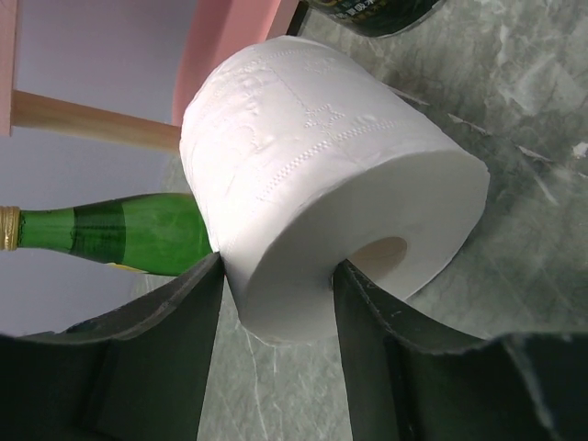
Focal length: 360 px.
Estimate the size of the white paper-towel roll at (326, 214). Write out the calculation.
Actual size ≈ 14.2 cm
Endpoints: (189, 104), (418, 289)
Size in pixels = √((418 - 189)² + (289 - 104)²) = 294 px
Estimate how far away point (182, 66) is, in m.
0.420
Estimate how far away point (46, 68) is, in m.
0.416
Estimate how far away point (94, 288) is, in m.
0.599
